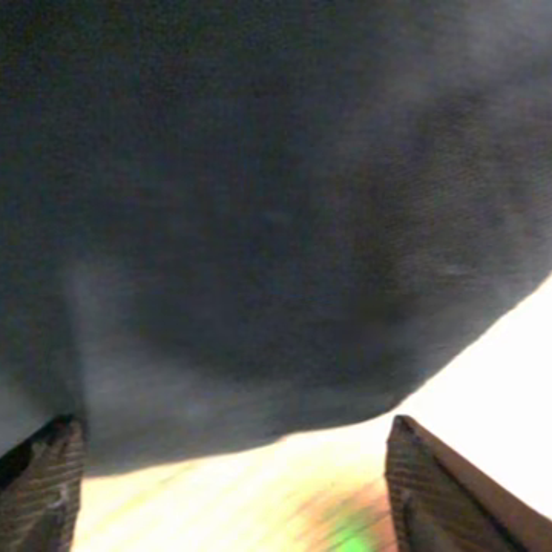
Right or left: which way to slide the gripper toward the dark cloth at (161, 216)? Left for the dark cloth.
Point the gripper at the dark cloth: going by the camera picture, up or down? That's a move up.
